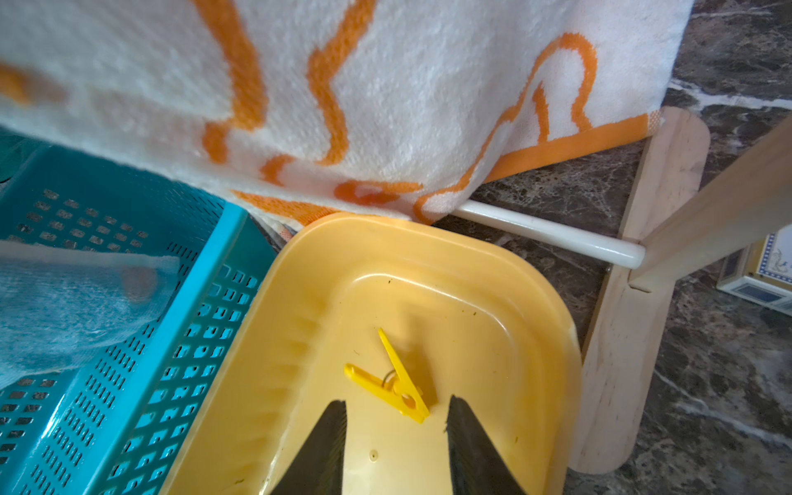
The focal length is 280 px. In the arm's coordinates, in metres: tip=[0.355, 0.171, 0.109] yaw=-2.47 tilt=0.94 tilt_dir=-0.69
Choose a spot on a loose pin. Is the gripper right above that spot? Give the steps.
Loose pin: at (401, 386)
Where the gripper would land: (431, 406)
Error right in the picture ≈ -0.017 m
Error up in the picture ≈ 0.011 m
Picture right, in the arm's axes = (cos(yaw), sin(yaw)) = (cos(-2.47), sin(-2.47)) = (-0.783, -0.622)
Picture up, in the arm's axes = (-sin(yaw), cos(yaw)) = (0.622, -0.783)
Move = error right * picture right + error up * picture up = -0.017 * (-0.783, -0.622) + 0.011 * (0.622, -0.783) = (0.020, 0.002) m
Goal = tip + move = (0.355, 0.171) + (0.020, 0.002) = (0.375, 0.173) m
Distance to move = sqrt(0.020^2 + 0.002^2) = 0.02010 m
Lined up (within 0.02 m)? 0.02010 >= 0.02, so no
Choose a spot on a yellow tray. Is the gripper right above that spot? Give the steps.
Yellow tray: at (427, 234)
Where the gripper would land: (431, 406)
Error right in the picture ≈ 0.011 m
Error up in the picture ≈ 0.078 m
Picture right, in the arm's axes = (cos(yaw), sin(yaw)) = (cos(-2.47), sin(-2.47)) = (-0.783, -0.622)
Picture up, in the arm's axes = (-sin(yaw), cos(yaw)) = (0.622, -0.783)
Move = error right * picture right + error up * picture up = 0.011 * (-0.783, -0.622) + 0.078 * (0.622, -0.783) = (0.040, -0.068) m
Goal = tip + move = (0.355, 0.171) + (0.040, -0.068) = (0.395, 0.103) m
Distance to move = sqrt(0.040^2 + (-0.068)^2) = 0.079 m
Lined up (within 0.02 m)? 0.079 >= 0.02, so no
